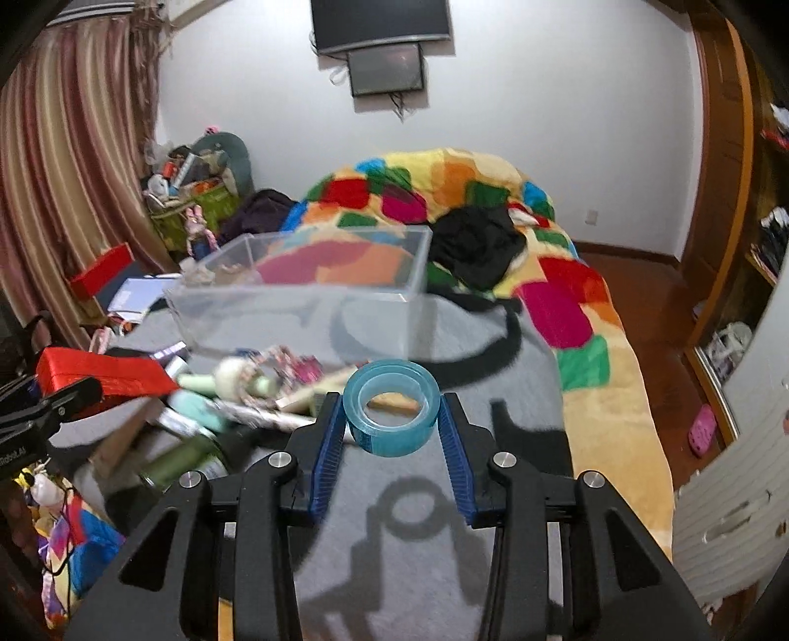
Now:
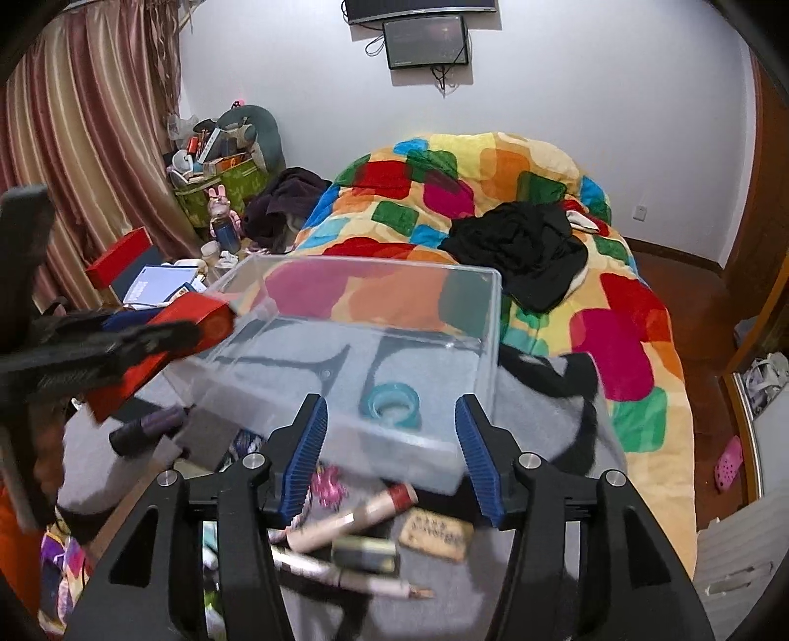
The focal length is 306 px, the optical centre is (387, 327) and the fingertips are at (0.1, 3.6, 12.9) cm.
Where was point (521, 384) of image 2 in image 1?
[455, 304]
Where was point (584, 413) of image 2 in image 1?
[508, 318]
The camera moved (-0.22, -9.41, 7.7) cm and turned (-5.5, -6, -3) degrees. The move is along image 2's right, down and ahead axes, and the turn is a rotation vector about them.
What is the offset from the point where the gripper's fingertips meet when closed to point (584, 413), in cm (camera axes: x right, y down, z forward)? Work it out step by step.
Match in image 1: (508, 318)
Lens distortion: too large to triangulate
Estimated depth ≈ 19.2 cm
Right of the camera ≈ 15.1 cm
Down from the camera ≈ 6.6 cm
From the fingertips = (right, down, depth) − fingertips = (15.1, 6.6, 19.2) − (0.1, 3.6, 12.9) = (15.0, 3.0, 6.3) cm
Between the fingers? no
